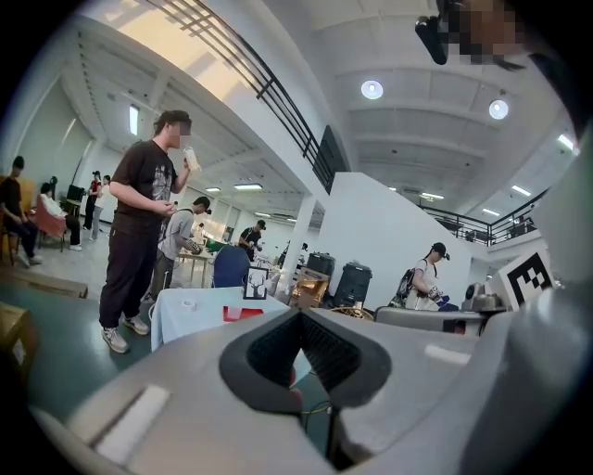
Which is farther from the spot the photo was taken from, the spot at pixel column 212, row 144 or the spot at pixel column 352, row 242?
the spot at pixel column 352, row 242
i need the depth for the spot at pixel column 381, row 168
about 16.6 ft
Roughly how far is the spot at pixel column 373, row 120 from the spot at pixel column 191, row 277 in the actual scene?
about 20.6 ft
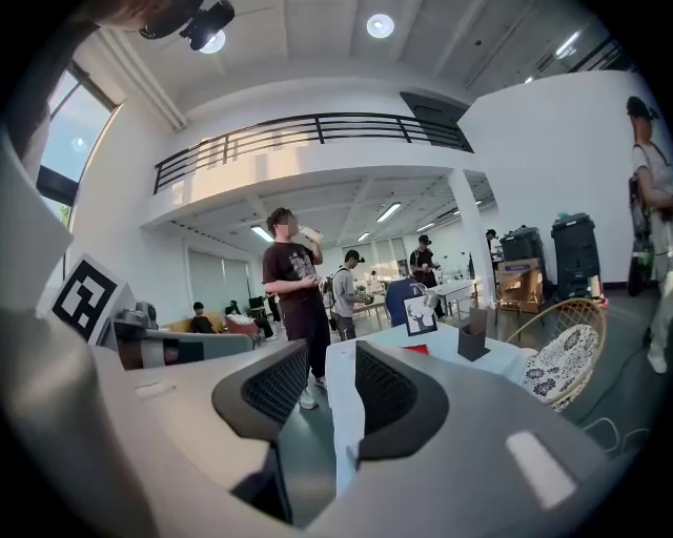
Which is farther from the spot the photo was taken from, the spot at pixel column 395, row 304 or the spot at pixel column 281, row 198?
the spot at pixel column 281, row 198
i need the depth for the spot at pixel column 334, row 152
about 6.0 ft
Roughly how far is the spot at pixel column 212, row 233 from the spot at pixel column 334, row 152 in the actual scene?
about 10.9 ft
